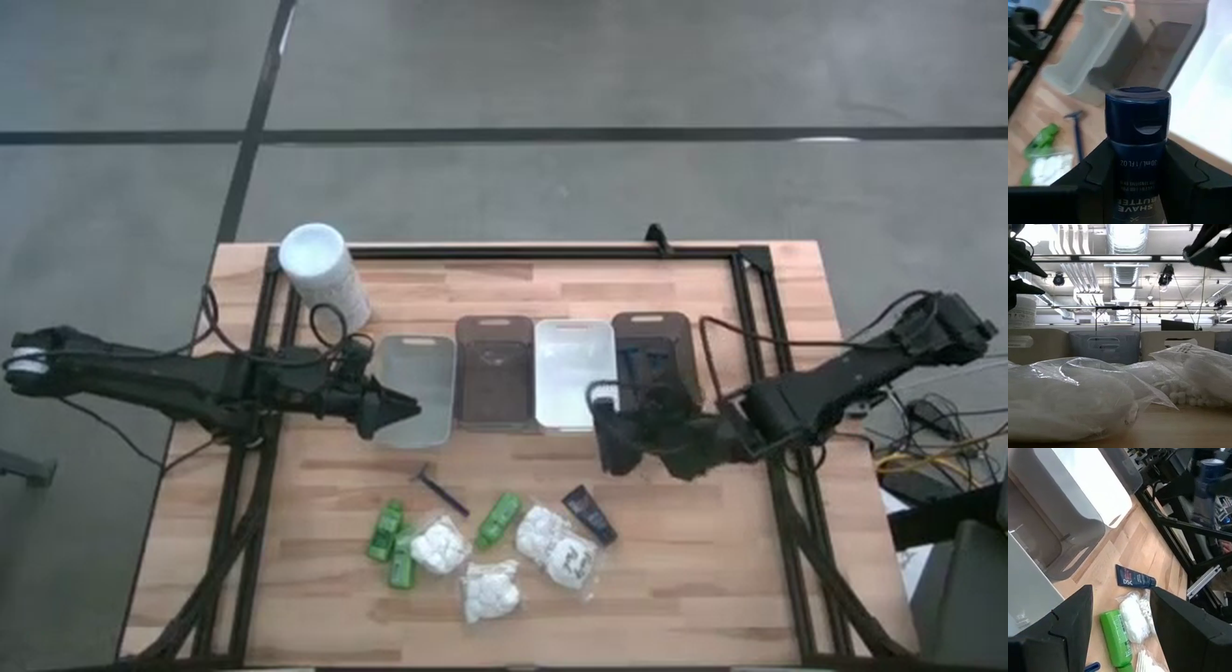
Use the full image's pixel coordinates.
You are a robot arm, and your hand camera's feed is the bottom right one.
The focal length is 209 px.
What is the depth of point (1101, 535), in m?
0.28
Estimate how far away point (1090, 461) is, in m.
0.39
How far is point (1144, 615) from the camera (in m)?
0.38
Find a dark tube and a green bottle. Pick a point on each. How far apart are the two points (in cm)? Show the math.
Dark tube: at (1135, 578), depth ≈ 43.5 cm
Green bottle: at (1115, 632), depth ≈ 31.0 cm
Difference across the image ≈ 8.5 cm
Depth difference = 43.5 − 31.0 = 12.5 cm
Total distance = √(difference across the image² + depth difference²) = √(8.5² + 12.5²) = 15.1 cm
